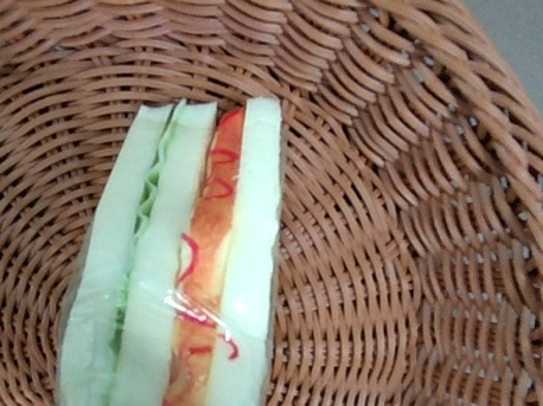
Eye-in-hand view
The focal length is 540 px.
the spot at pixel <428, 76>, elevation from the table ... 5.2 centimeters
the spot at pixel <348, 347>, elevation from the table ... 1.6 centimeters
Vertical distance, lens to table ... 21.7 centimeters
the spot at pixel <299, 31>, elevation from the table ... 3.5 centimeters
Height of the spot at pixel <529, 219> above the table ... 5.6 centimeters
